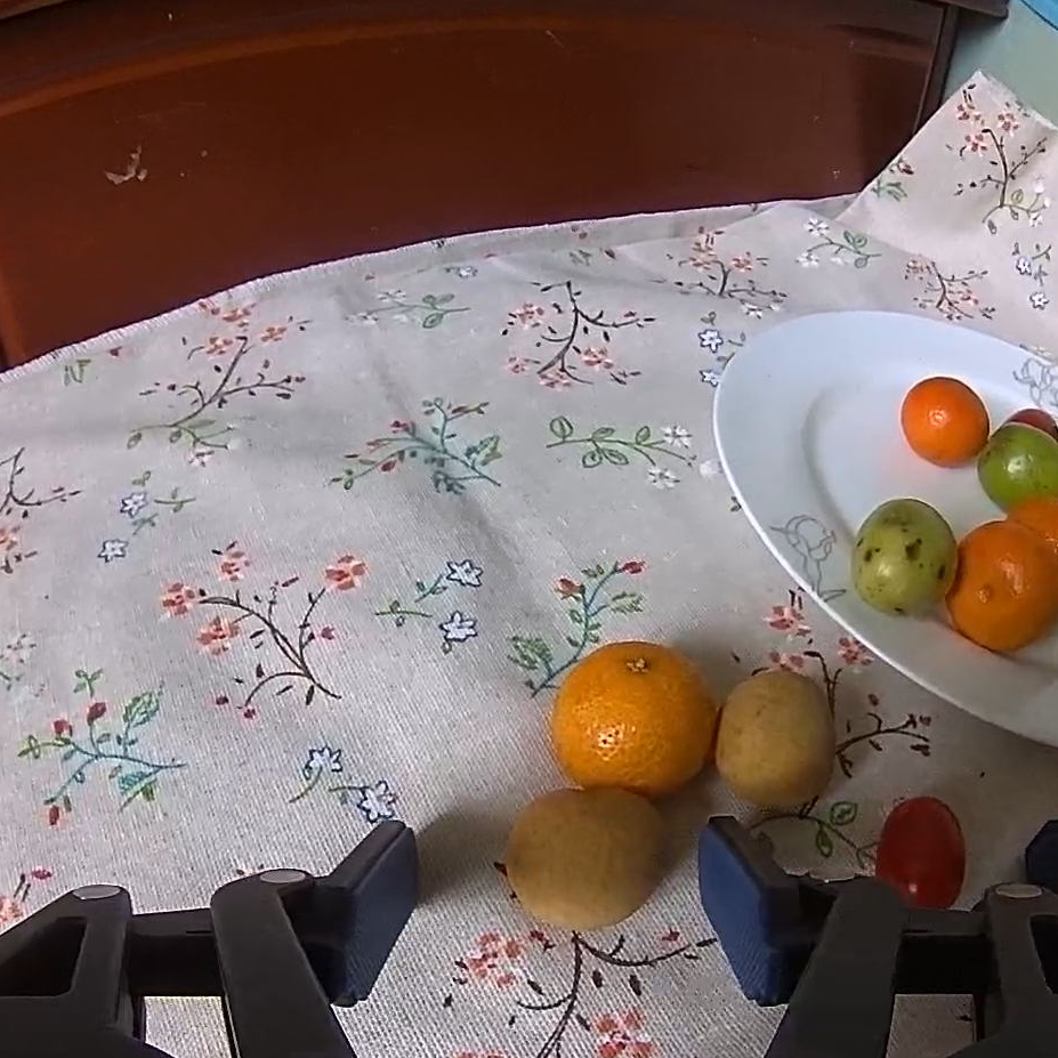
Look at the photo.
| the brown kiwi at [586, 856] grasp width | 3 centimetres |
